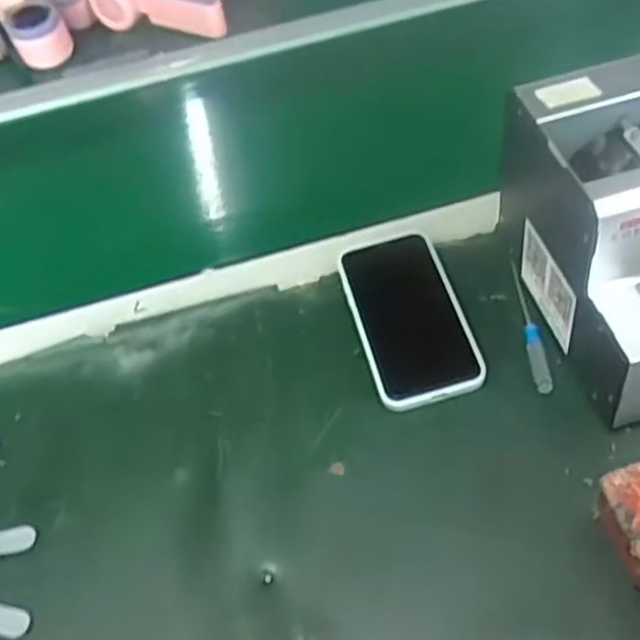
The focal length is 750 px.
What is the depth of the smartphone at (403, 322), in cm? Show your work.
Opposite edges: (385, 241), (439, 401)
Actual span parallel to the image plane ~ 12.1 cm
Span in the image = sqrt((439 - 385)**2 + (401 - 241)**2) = 169 px
Distance from the camera = focal length * actual span / span in the image = 750 * 12.1 / 169 = 53.7 cm
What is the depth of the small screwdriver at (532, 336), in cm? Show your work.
Opposite edges: (516, 266), (546, 395)
Actual span parallel to the image plane ~ 9.4 cm
Span in the image = sqrt((546 - 516)**2 + (395 - 266)**2) = 132 px
Distance from the camera = focal length * actual span / span in the image = 750 * 9.4 / 132 = 53.4 cm
